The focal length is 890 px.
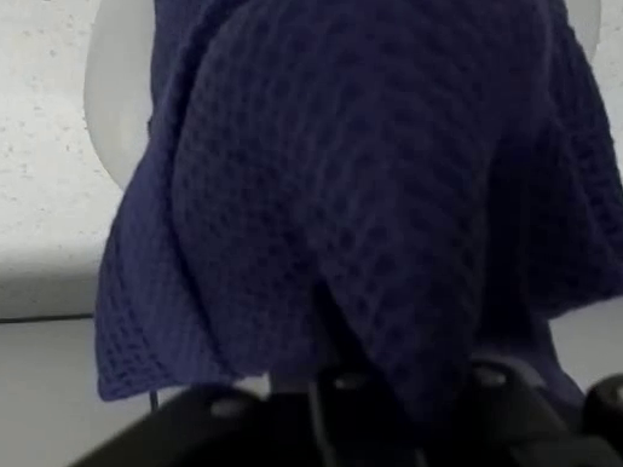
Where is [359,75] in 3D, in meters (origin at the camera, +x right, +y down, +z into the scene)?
(0.007, -0.022, 0.129)

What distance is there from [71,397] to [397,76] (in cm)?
46.7

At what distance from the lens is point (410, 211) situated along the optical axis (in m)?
0.127

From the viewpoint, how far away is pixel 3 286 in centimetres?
54.3

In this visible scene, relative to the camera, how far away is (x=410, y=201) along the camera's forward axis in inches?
4.99

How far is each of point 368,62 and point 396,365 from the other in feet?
0.141

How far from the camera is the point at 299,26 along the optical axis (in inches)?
5.16

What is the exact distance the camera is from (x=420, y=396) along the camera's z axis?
12.3 centimetres

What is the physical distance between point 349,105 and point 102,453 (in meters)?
0.059

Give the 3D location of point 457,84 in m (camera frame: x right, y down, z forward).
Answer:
(0.021, -0.021, 0.132)

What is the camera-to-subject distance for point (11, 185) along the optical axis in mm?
470

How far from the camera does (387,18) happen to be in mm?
130

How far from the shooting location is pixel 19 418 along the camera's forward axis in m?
0.533

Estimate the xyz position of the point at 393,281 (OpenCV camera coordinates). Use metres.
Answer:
(0.011, 0.007, 0.126)

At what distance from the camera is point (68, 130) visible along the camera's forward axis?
44.5 centimetres
